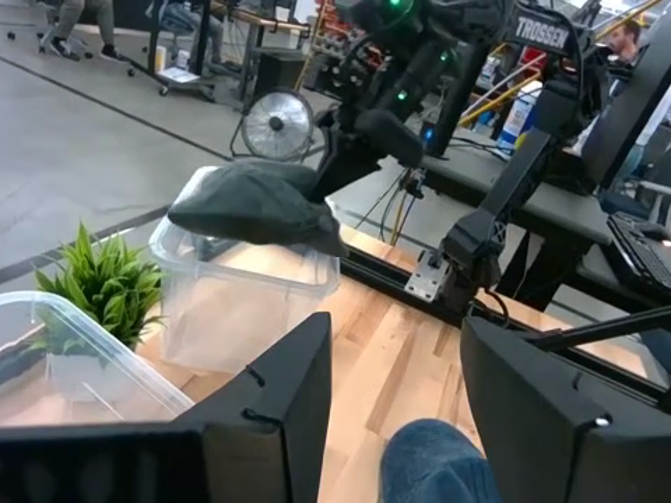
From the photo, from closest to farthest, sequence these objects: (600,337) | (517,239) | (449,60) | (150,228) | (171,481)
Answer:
1. (171,481)
2. (449,60)
3. (600,337)
4. (517,239)
5. (150,228)

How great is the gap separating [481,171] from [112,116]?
319.9 centimetres

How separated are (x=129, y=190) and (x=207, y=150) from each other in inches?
35.77

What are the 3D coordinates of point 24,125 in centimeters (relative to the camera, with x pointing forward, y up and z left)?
(291.2, 78.6, 192.8)

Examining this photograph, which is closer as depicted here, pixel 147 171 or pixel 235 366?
pixel 235 366

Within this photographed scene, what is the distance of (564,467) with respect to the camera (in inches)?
2.44

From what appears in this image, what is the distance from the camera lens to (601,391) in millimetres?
66

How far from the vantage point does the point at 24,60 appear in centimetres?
391.4

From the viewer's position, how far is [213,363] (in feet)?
1.659

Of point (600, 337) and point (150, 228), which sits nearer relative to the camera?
point (600, 337)

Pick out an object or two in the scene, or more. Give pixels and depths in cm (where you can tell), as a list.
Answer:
- hat (253, 210): 42.8 cm
- clear plastic bin (239, 285)

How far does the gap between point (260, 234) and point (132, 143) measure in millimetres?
3056

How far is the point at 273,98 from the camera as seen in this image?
3.256m

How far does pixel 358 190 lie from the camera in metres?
3.555

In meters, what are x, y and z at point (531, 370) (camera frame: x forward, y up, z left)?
(0.074, -0.020, -0.033)

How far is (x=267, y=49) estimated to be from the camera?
165.66 inches

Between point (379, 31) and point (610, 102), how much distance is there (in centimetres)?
83.5

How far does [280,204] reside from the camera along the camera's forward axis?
44.0 centimetres
